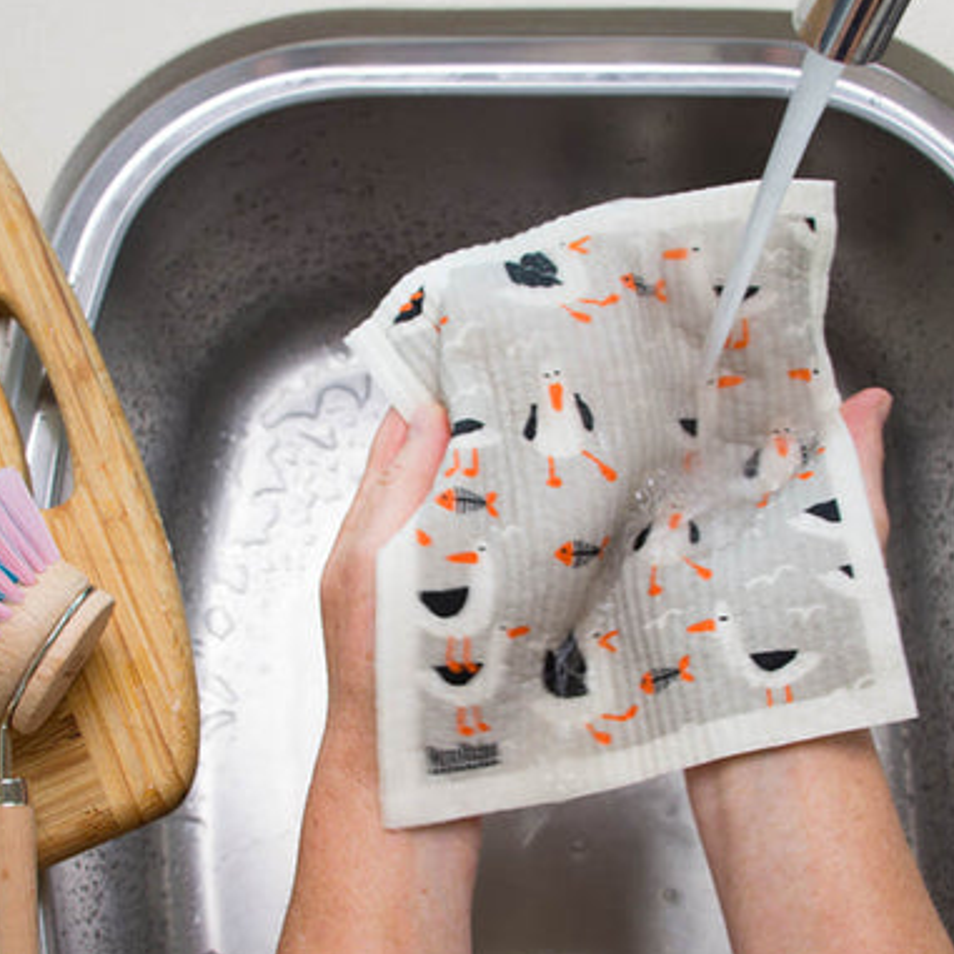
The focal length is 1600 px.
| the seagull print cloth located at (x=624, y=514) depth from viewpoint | 51.7 centimetres |
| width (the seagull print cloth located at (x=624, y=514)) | 14.4 centimetres |
